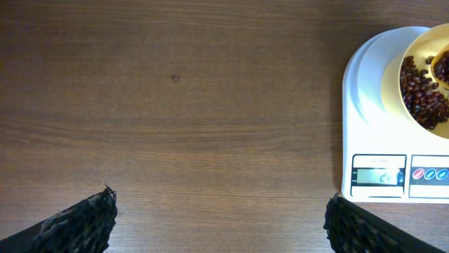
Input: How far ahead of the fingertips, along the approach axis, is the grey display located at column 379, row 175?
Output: Approx. 16.1cm
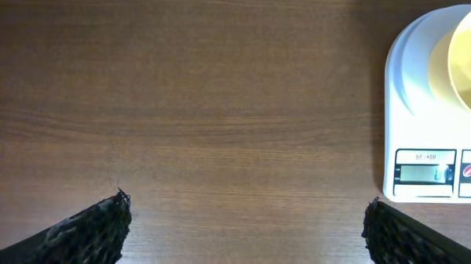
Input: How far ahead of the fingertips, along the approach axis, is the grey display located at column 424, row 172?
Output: Approx. 16.1cm
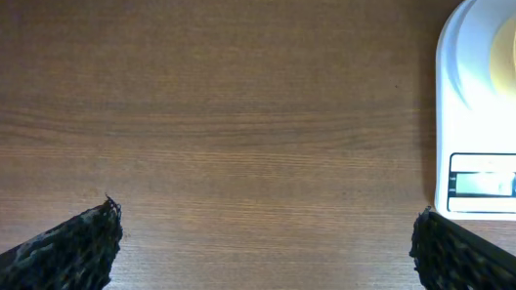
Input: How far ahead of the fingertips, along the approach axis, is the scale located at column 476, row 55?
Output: Approx. 19.7cm
